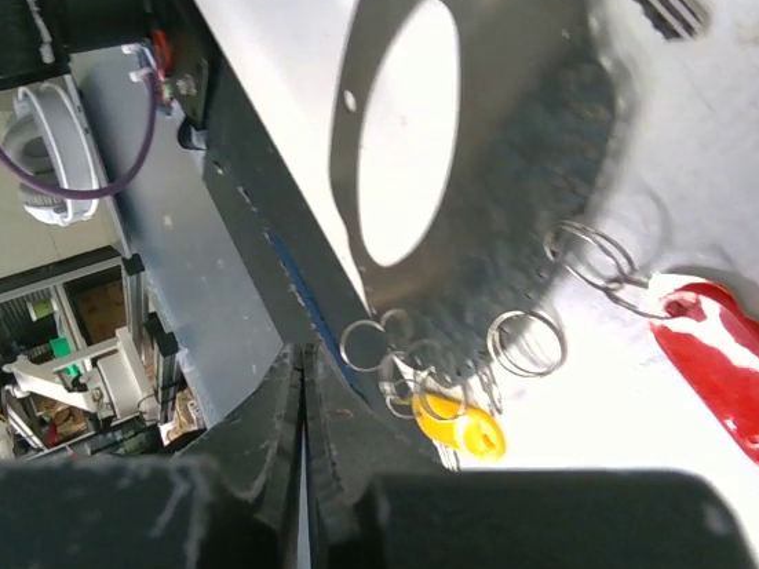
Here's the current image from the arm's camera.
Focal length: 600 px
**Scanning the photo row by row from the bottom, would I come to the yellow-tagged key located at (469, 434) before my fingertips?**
yes

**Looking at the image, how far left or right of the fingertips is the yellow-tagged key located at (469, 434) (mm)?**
right: 65

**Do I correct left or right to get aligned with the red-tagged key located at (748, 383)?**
right

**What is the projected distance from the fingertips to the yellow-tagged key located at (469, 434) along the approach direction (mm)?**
22

